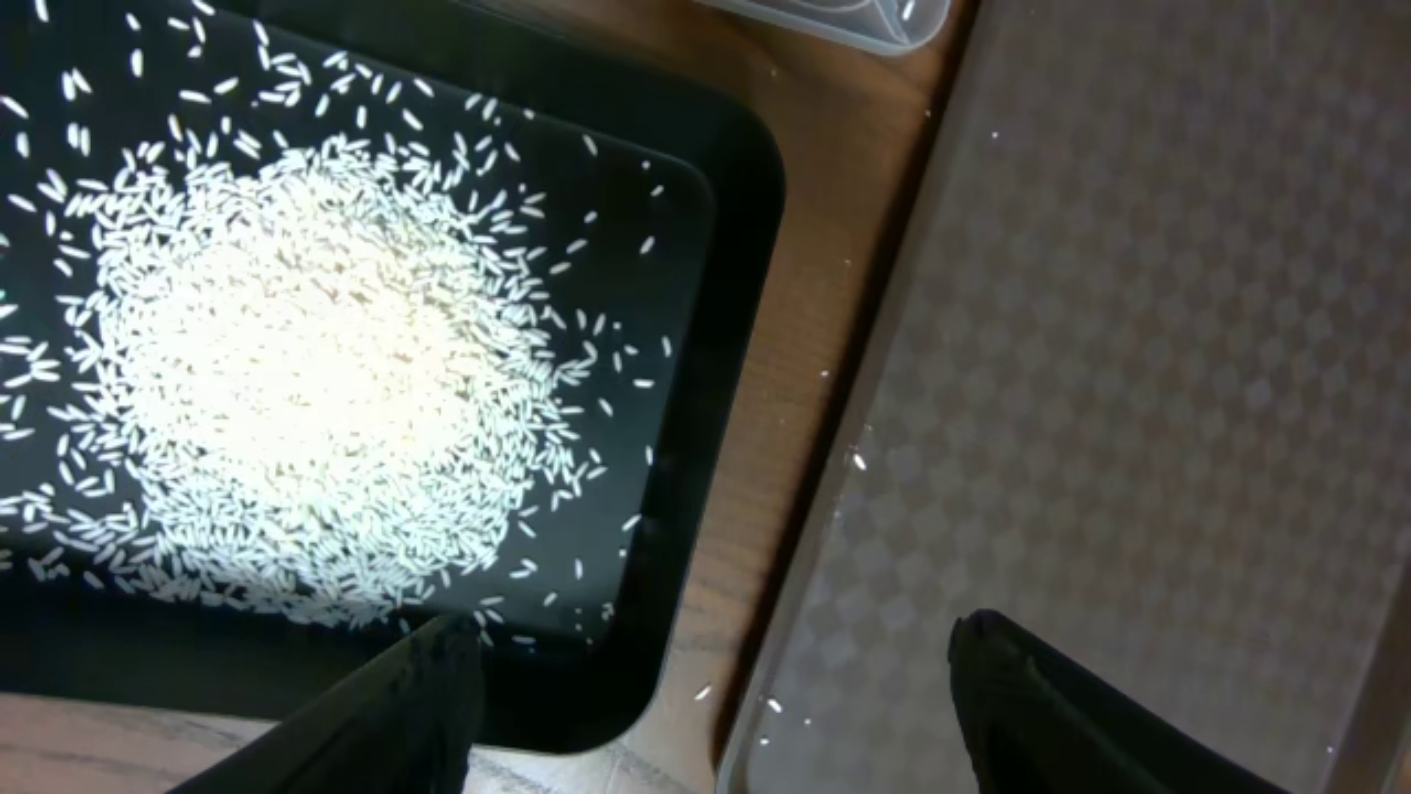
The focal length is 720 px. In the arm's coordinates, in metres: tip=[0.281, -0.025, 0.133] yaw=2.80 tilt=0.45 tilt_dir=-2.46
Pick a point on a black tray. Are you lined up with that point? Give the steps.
Black tray: at (139, 651)
Spot straight below the gripper: (600, 468)
Error right in the picture ≈ -0.128 m
Error up in the picture ≈ -0.046 m
Picture right, in the arm's axes = (cos(yaw), sin(yaw)) = (cos(2.80), sin(2.80)) = (-0.942, 0.335)
Picture up, in the arm's axes = (-sin(yaw), cos(yaw)) = (-0.335, -0.942)
Move = error right × picture right + error up × picture up = -0.128 × (-0.942, 0.335) + (-0.046) × (-0.335, -0.942) = (0.136, 0.000) m
Goal = tip + move = (0.281, -0.025) + (0.136, 0.000) = (0.417, -0.025) m
Length of the move = √(0.136² + 0.000²) = 0.136 m
Lined up (within 0.02 m)? 0.136 ≥ 0.02, so no
